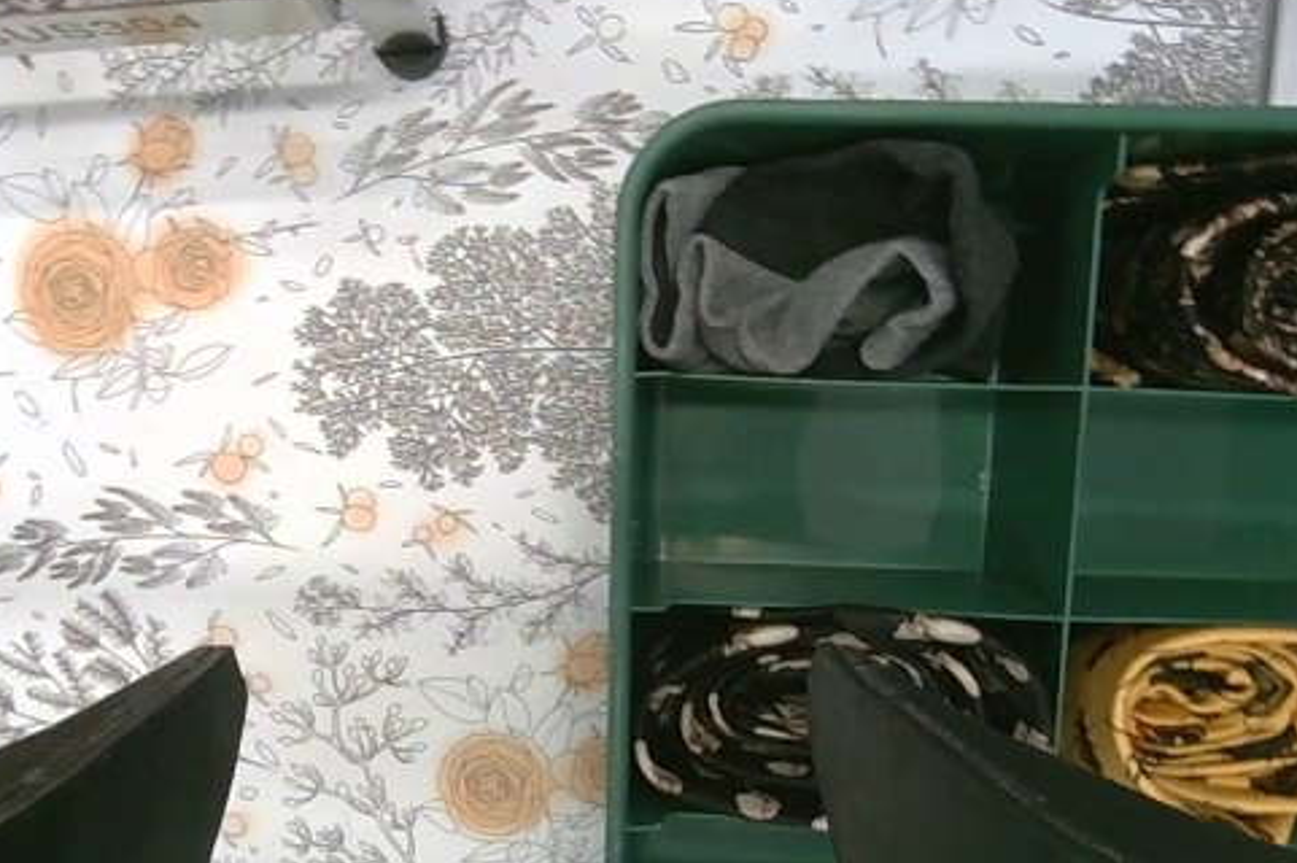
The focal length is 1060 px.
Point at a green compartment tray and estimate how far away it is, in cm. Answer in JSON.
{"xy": [1036, 505], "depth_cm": 29.4}
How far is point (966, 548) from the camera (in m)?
0.337
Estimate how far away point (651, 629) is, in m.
0.285
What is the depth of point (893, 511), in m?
0.337
